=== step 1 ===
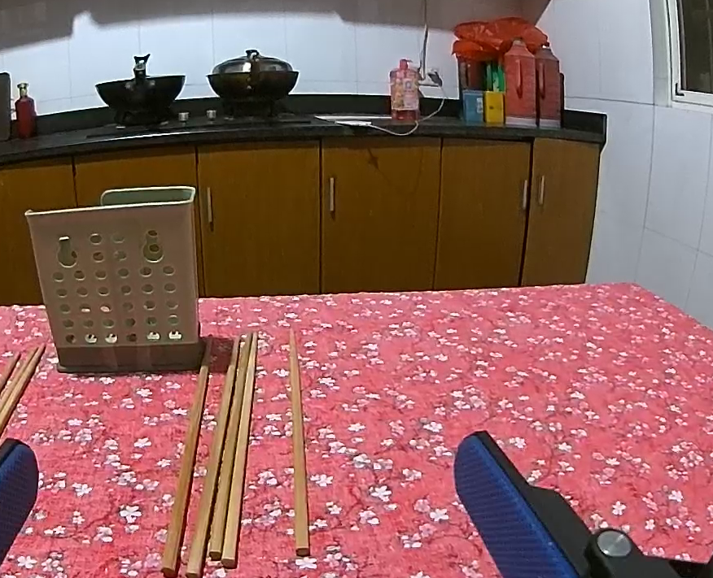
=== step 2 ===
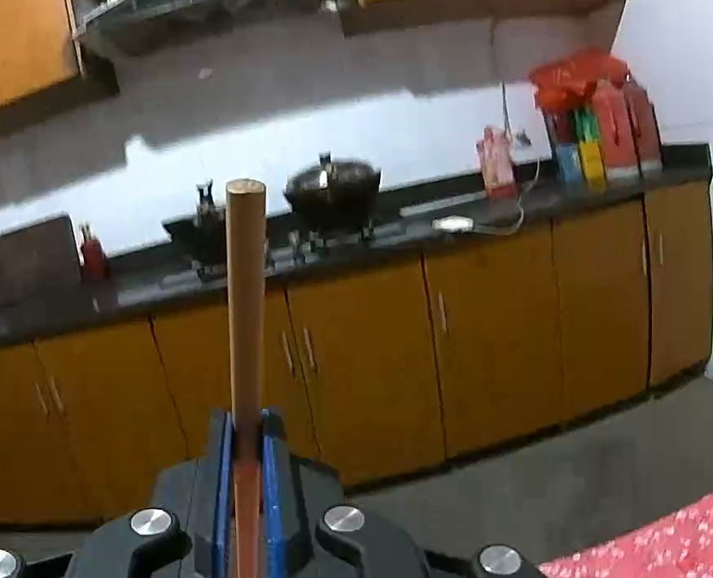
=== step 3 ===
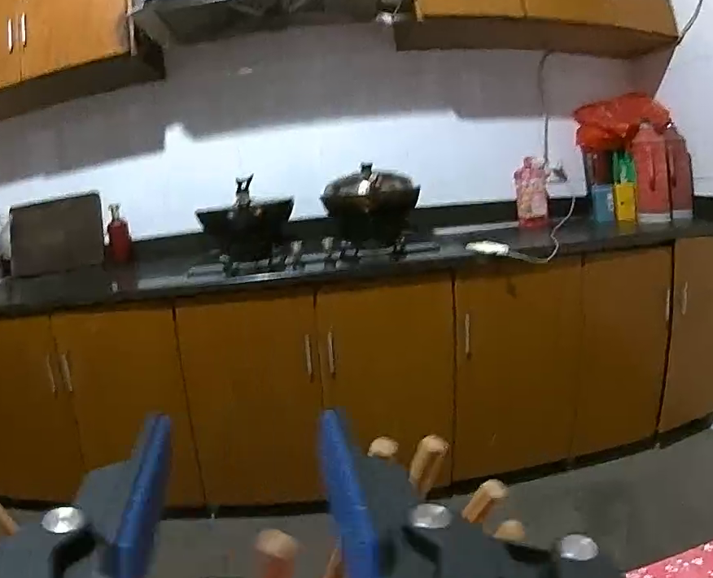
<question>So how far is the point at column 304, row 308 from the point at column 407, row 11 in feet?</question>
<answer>3.5 feet</answer>
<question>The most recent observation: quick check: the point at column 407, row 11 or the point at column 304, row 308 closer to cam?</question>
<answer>the point at column 304, row 308</answer>
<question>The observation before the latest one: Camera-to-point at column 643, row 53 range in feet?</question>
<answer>5.2 feet</answer>
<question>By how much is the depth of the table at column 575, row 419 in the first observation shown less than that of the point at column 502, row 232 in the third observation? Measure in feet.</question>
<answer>4.3 feet</answer>
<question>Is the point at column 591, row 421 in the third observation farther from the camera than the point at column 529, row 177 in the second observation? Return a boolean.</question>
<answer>false</answer>
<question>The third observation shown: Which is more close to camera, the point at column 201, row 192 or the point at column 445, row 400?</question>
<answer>the point at column 445, row 400</answer>
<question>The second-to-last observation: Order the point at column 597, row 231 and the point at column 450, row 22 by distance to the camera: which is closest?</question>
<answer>the point at column 597, row 231</answer>
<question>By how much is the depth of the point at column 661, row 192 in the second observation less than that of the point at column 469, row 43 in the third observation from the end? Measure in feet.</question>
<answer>1.8 feet</answer>
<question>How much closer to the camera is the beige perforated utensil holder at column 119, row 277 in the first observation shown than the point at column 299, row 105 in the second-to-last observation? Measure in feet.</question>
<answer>4.6 feet</answer>
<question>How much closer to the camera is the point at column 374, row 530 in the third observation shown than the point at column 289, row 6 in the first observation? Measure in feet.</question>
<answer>5.7 feet</answer>
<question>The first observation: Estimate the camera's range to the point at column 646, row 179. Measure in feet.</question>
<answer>5.3 feet</answer>
